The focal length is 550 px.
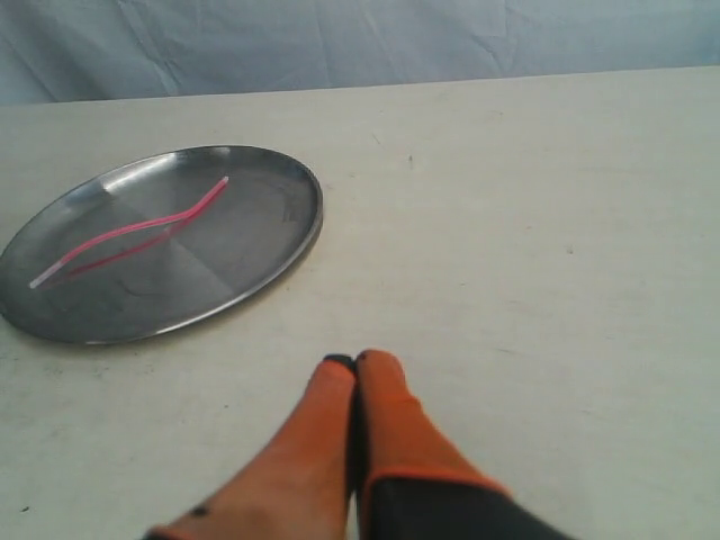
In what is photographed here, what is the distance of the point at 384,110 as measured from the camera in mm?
648

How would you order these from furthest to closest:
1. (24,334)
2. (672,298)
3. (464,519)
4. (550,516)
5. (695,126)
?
(695,126) > (24,334) > (672,298) > (550,516) > (464,519)

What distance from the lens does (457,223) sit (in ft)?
1.468

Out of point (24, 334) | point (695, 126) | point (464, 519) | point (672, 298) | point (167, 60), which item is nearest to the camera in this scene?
point (464, 519)

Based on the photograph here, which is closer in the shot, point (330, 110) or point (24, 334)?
point (24, 334)

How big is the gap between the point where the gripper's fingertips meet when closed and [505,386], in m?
0.218

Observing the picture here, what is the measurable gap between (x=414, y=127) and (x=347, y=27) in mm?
282

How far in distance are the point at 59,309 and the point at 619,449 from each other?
38.1cm

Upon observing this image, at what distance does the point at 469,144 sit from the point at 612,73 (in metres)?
0.221

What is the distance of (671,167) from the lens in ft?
1.545

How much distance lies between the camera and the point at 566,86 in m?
0.629

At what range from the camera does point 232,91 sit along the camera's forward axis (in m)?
0.921

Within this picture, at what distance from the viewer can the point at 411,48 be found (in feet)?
2.613

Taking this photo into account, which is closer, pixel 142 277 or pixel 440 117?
pixel 142 277

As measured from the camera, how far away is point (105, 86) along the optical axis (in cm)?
95.4

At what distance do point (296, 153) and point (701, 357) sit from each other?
41.2 cm

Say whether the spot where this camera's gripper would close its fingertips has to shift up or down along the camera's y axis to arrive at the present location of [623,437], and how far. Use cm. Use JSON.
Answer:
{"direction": "down", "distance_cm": 6.5}

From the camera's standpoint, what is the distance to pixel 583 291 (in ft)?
1.204

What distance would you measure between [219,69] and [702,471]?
0.837 meters

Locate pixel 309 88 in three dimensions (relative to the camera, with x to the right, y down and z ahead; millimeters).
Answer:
(-77, -249, 884)

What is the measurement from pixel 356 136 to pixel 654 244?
319 millimetres

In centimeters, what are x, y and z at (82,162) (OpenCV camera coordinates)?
(-32.0, -9.6, 64.9)

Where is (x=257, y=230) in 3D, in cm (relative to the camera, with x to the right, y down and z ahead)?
(-8.7, -1.3, 47.3)

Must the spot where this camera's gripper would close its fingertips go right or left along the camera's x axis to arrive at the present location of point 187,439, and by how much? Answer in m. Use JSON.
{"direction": "left", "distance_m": 0.096}

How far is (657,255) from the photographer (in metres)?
0.385

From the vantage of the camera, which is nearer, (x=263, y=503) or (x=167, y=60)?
(x=263, y=503)

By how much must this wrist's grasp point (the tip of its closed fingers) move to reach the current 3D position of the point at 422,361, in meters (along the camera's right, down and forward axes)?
(0.039, 0.039, 0.217)
